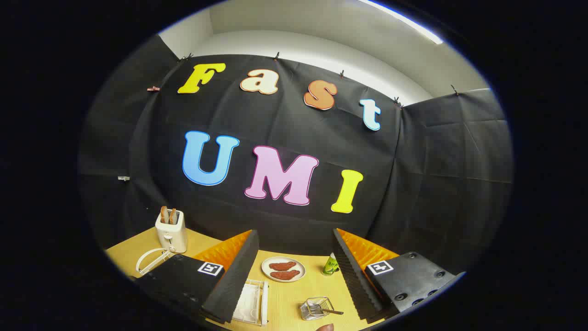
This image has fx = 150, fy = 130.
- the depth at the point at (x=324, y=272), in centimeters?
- 52.8 cm
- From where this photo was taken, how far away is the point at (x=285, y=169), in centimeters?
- 78.7 cm
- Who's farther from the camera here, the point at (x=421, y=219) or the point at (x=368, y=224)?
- the point at (x=368, y=224)
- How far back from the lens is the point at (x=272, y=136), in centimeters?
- 76.6 cm
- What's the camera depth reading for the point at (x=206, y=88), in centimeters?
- 67.2 cm
